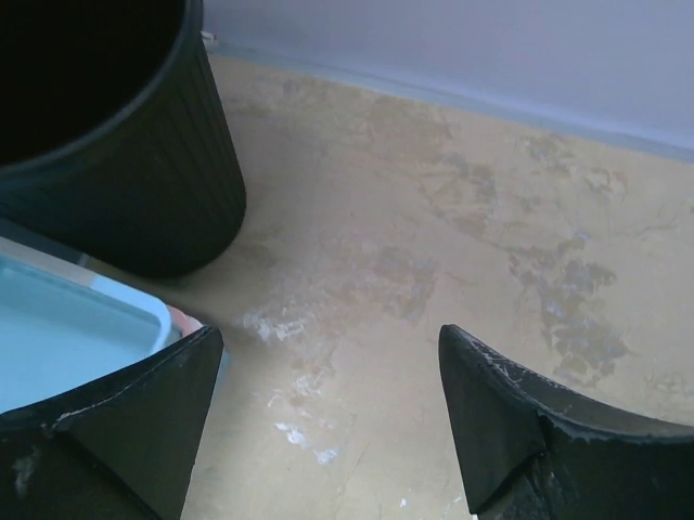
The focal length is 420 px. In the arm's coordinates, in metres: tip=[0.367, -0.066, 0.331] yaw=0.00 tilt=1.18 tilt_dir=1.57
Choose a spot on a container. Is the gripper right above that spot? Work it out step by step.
Container: pixel (119, 165)
Going straight down, the gripper lands at: (338, 388)
Offset right in the picture ≈ -0.133 m
Offset up in the picture ≈ 0.117 m
Picture right, in the arm's axes = (cos(yaw), sin(yaw)) = (cos(0.00), sin(0.00)) = (1.000, 0.000)
Picture up, in the arm's axes = (-sin(yaw), cos(yaw)) = (0.000, 1.000)
Move = offset right × picture right + offset up × picture up = -0.133 × (1.000, 0.000) + 0.117 × (0.000, 1.000) = (-0.133, 0.117) m
New position = tip + move = (0.367, -0.066) + (-0.133, 0.117) = (0.234, 0.051) m
Distance to move = √((-0.133)² + 0.117²) = 0.177 m
Lined up (within 0.02 m)? 0.177 ≥ 0.02, so no
